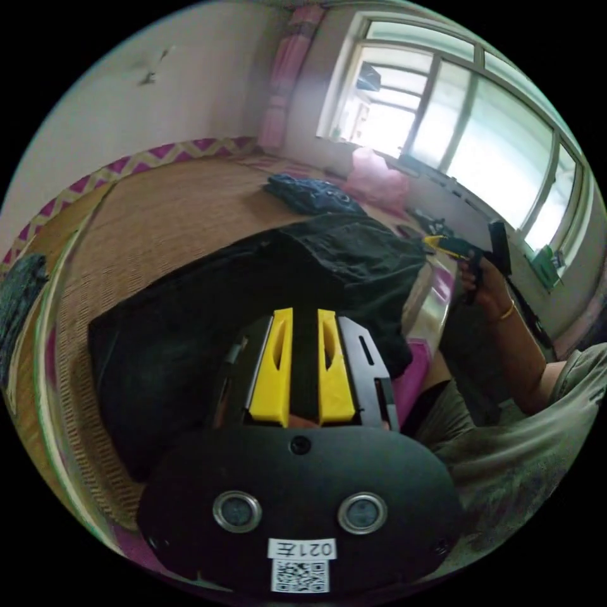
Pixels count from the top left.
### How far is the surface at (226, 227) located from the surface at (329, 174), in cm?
116.4cm or so.

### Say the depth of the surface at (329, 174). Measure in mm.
About 1125mm from the camera.

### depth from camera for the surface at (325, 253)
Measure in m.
Roughly 0.359m from the viewpoint.

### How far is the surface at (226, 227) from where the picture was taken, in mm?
Close to 383mm.

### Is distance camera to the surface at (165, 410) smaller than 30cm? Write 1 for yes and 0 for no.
1

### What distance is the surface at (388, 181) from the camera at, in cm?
Looks like 73.3cm.

